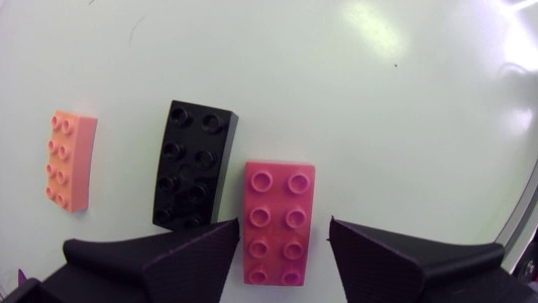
Can I get the width of the red brick at (280, 202)? Measure in centimeters. Answer in JSON.
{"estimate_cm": 3.5}

the depth at the red brick at (280, 202)? Measure in centimeters. Answer in JSON.
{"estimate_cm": 11.5}

Checking: how far is the black brick at (194, 165) from my camera right now? Measure in centimeters. Answer in JSON.
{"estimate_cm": 9.7}

